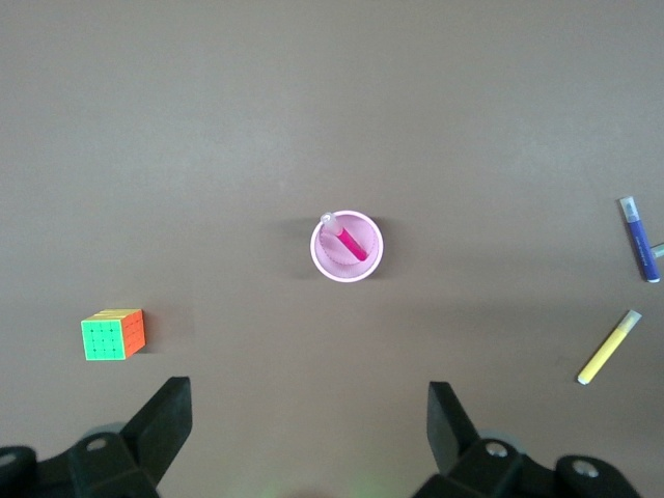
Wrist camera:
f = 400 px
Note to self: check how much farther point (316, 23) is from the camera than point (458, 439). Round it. 44 cm behind.
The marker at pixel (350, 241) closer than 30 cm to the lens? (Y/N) N
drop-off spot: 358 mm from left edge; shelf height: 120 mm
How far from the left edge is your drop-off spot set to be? 358 mm
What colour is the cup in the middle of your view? The cup is light pink.
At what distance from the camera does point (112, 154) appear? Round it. It's 59 cm away.
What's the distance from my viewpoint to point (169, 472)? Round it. The camera is 66 cm from point (169, 472).
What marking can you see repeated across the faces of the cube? Small dark dots
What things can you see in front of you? A puzzle cube, a cup and several markers
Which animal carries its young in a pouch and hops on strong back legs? A kangaroo carries its young in a pouch and hops on strong back legs.
